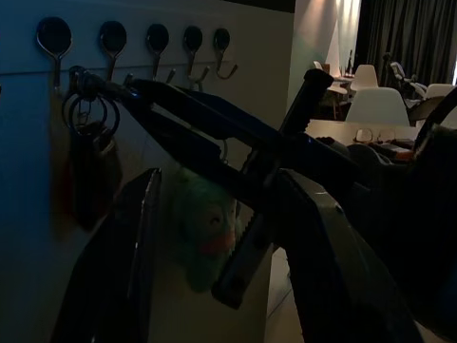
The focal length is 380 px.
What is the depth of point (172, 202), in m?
0.320
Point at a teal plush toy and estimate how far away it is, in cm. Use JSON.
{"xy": [204, 212], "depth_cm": 30.8}
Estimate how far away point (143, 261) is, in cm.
7.6
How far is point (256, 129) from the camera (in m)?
0.160
